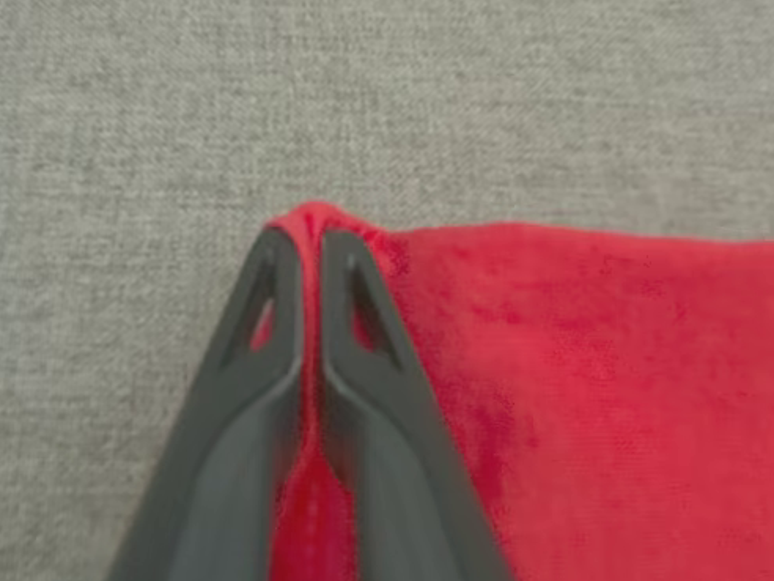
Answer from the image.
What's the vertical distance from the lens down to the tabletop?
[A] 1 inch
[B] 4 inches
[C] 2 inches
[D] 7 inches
B
